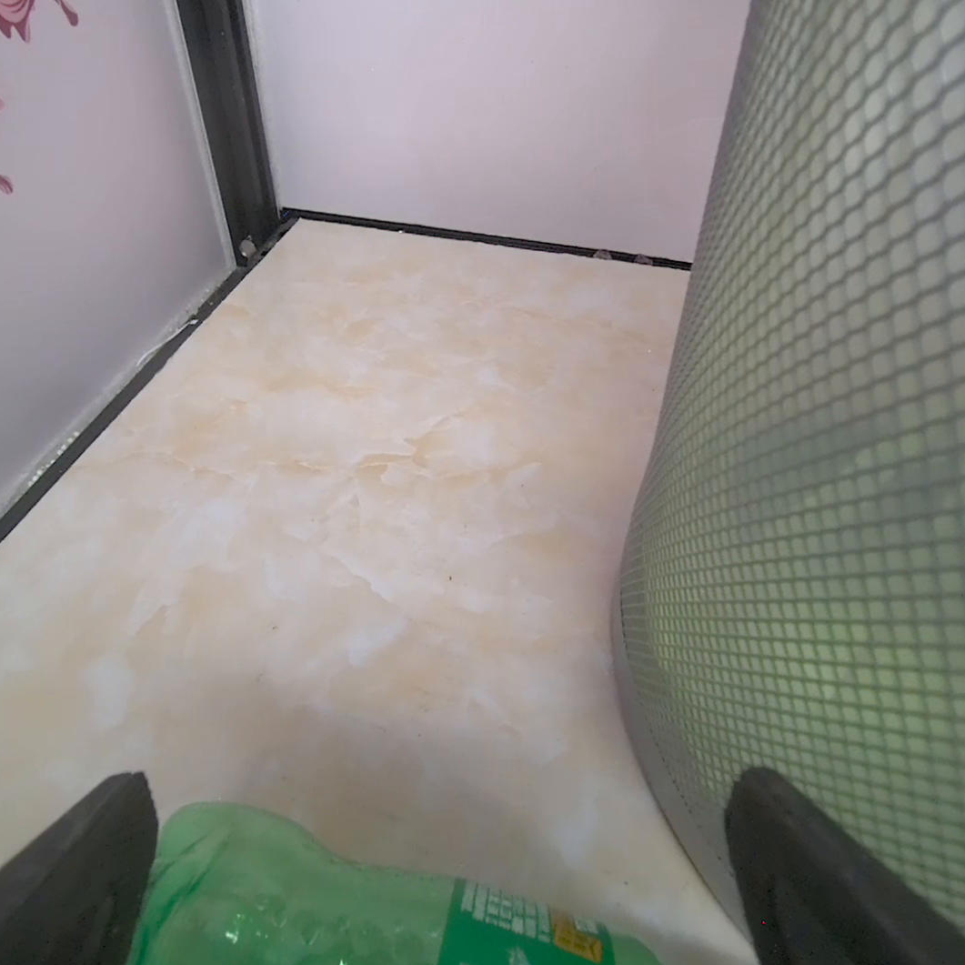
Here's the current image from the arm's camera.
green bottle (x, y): column 308, row 934
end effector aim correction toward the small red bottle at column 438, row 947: Small red bottle not found
